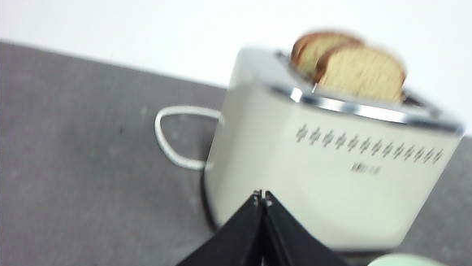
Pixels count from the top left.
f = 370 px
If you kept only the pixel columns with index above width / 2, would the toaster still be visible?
yes
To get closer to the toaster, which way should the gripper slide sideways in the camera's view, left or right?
right
